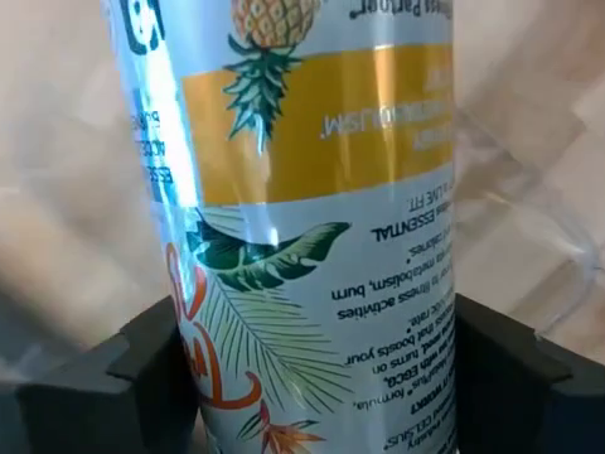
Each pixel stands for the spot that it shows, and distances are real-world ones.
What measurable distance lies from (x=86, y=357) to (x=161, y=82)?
44 millimetres

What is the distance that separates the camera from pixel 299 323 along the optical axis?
0.212 ft

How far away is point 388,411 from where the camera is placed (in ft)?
0.232

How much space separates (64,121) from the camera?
0.172 meters

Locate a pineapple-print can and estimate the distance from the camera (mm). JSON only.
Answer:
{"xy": [306, 213], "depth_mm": 61}

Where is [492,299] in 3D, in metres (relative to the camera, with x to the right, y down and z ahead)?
(0.083, 0.032, 0.181)

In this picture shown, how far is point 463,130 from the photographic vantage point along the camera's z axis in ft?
0.540

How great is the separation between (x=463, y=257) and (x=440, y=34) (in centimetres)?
13.0

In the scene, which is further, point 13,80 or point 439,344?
point 13,80

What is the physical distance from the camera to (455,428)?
0.265ft

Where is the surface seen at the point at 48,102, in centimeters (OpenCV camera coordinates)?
(-11.0, -5.4, 17.1)

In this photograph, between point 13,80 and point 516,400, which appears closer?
point 516,400

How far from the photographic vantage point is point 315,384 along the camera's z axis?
67 millimetres

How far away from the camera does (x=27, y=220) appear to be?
18.5cm

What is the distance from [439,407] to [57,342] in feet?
0.637

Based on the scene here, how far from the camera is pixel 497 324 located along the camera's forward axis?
0.264 feet

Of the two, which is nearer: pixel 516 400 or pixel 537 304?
pixel 516 400
